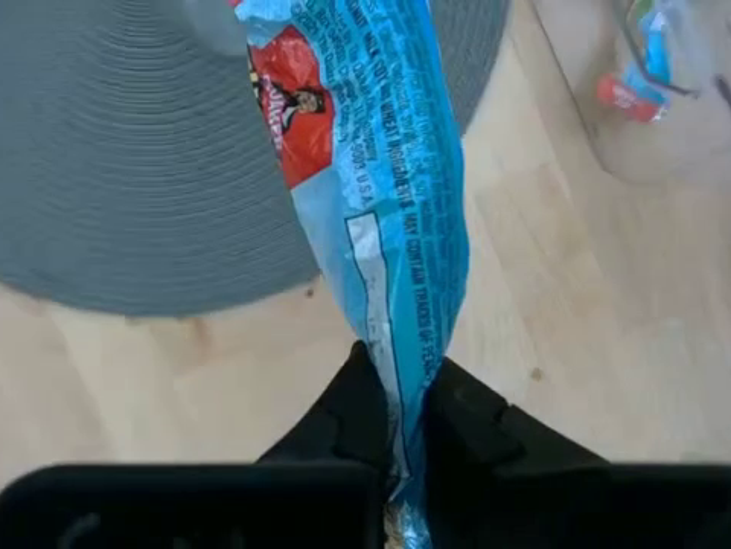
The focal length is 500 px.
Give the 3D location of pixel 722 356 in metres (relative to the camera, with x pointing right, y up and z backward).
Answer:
(0.188, -0.043, -0.264)

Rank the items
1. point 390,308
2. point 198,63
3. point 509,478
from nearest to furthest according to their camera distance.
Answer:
point 509,478 < point 390,308 < point 198,63

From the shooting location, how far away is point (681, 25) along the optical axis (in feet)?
0.830

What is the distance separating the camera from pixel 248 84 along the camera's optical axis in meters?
0.250

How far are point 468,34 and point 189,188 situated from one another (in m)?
0.163

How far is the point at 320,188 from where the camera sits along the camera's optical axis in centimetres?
8.6

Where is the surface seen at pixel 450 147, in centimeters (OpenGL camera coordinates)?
(1.4, 2.2, -8.5)

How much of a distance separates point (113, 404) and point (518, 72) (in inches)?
10.87

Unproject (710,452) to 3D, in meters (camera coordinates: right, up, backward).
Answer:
(0.184, -0.095, -0.266)

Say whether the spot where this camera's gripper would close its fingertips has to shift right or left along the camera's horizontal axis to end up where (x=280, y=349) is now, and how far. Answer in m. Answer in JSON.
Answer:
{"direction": "left", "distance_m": 0.051}

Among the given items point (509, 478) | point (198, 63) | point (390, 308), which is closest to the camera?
point (509, 478)

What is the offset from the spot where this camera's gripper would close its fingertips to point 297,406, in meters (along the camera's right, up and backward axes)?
(-0.043, -0.051, -0.152)

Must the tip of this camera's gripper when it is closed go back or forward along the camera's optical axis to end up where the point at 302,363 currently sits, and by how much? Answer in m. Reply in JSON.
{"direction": "forward", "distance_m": 0.151}

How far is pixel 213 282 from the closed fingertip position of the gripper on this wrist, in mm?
171

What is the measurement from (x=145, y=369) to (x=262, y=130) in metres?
0.142

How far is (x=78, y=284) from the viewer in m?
0.255

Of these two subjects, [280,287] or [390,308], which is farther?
[280,287]

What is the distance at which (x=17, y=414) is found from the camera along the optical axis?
0.852 feet

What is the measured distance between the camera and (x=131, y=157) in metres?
0.251

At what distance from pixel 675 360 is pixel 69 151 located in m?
0.337

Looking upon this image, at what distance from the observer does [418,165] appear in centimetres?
8.1

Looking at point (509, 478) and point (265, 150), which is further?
point (265, 150)

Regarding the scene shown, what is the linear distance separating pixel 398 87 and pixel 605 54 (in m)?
0.224

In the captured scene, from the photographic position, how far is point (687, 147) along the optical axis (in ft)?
0.842

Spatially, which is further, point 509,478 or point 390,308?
point 390,308

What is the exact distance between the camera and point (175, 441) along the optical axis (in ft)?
0.858

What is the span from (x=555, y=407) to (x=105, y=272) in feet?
0.817
